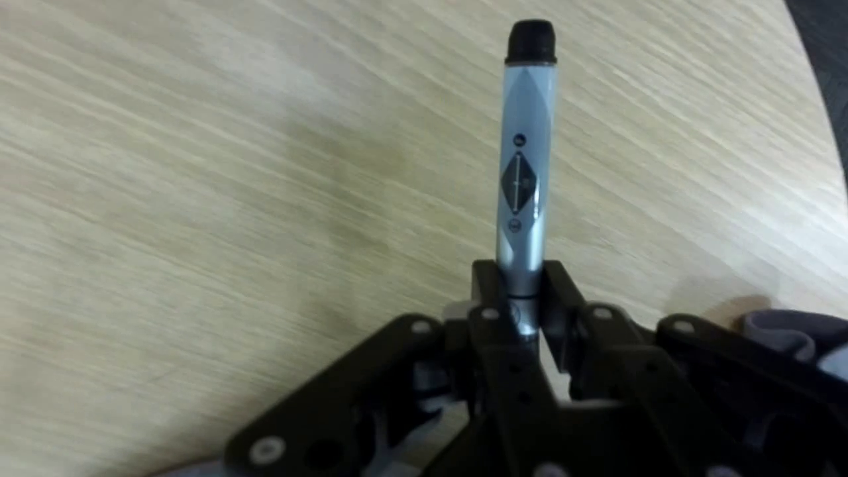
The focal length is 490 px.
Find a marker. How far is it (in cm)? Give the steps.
Pixel: (531, 60)
Edge pixels: (499, 176), (547, 178)
Size in the image = √((547 - 499)² + (178 - 176)²) = 48 px
Actual size ≈ 1.4 cm
Depth = focal length · actual size / size in the image = 490 · 1.4 / 48 = 14.3 cm
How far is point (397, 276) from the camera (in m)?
0.22
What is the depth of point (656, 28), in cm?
21.1
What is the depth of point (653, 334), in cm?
12.5
